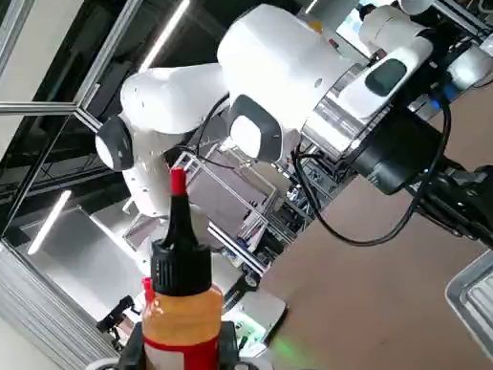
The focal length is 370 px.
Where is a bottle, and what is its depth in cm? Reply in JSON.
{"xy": [182, 316], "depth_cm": 12.2}
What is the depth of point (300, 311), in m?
0.863
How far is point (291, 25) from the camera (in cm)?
37.2
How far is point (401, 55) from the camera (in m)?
0.303
